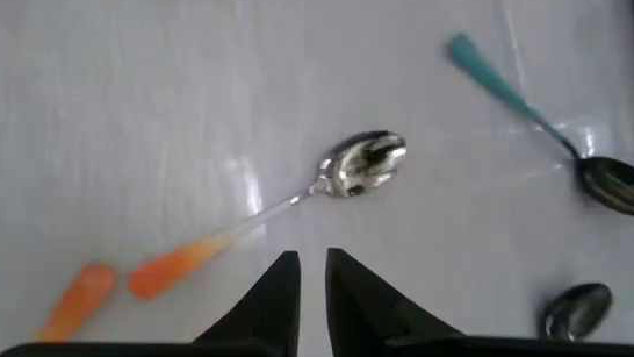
When passing the orange handle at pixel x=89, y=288 over to the teal-handled spoon at pixel x=609, y=177, does the object travel rightward in the photo?
a) no
b) yes
Answer: b)
Looking from the camera, where would a wedge on the orange handle stop it from drifting sideways into the teal-handled spoon at pixel x=609, y=177, right or left?
a) right
b) left
Answer: a)
